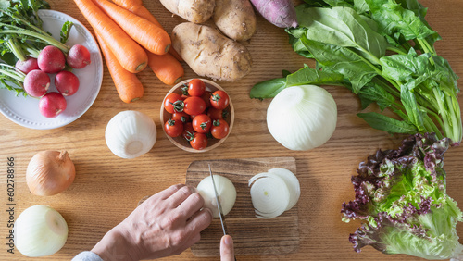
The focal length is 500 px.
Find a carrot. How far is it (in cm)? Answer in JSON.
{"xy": [121, 76], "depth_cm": 75.6}
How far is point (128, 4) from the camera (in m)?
0.759
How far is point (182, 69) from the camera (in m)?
0.768
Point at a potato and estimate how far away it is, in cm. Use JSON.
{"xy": [211, 52], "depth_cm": 73.5}
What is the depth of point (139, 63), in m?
0.747
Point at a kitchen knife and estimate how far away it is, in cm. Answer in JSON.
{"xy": [218, 204], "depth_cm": 71.8}
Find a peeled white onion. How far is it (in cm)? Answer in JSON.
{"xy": [302, 117], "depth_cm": 70.4}
